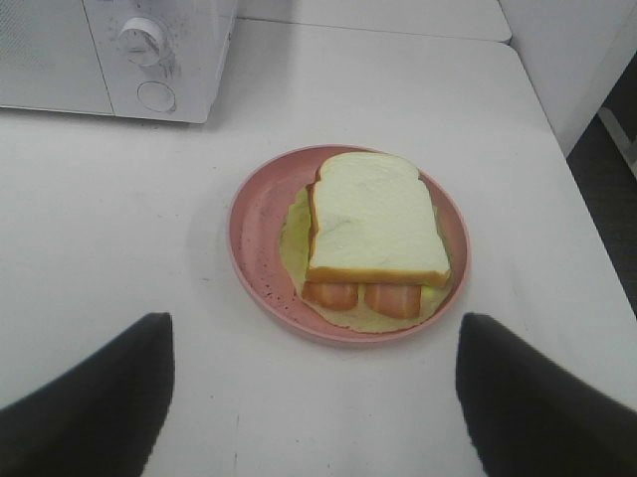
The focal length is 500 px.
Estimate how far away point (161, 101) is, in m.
0.492
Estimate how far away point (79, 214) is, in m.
0.446
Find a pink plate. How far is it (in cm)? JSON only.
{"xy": [264, 199], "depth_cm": 46.0}
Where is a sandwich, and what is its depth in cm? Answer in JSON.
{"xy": [363, 253], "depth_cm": 38.0}
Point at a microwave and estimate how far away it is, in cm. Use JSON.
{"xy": [126, 59], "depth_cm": 45.6}
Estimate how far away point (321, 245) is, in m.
0.381
